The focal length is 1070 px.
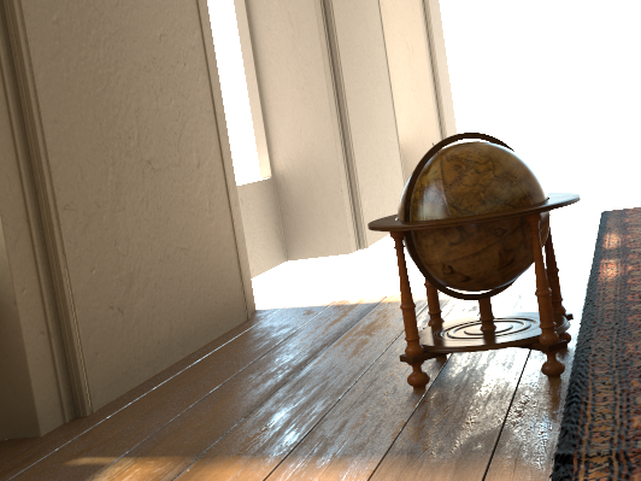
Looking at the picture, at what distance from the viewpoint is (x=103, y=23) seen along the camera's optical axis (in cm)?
776

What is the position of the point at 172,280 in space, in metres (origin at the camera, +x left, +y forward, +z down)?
(1.16, 8.38, 0.31)

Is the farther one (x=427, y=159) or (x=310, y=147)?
(x=310, y=147)

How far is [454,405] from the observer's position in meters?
5.80

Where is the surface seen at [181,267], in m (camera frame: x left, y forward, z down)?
(1.12, 8.57, 0.21)

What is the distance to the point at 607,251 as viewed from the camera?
34.7 feet

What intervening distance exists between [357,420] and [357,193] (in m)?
8.66

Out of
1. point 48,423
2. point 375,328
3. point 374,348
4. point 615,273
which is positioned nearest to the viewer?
point 48,423

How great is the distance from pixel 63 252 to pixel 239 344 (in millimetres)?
2188

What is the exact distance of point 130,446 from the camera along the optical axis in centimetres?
595

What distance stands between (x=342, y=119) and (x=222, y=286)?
540 cm

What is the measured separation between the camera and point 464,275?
244 inches

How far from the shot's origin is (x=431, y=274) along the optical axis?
20.8ft

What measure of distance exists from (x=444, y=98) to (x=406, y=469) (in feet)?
58.6

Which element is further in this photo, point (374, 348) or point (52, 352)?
point (374, 348)

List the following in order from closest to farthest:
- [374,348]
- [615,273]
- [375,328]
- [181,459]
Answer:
1. [181,459]
2. [374,348]
3. [375,328]
4. [615,273]

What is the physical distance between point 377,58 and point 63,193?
10.2m

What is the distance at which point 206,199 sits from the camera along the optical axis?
9.25 m

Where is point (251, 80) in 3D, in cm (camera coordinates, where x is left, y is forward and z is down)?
(91, 1399, -209)

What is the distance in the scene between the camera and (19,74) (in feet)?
21.9

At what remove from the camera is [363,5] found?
628 inches

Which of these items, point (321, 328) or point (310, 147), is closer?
point (321, 328)

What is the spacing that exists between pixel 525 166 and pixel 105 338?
3.04 metres
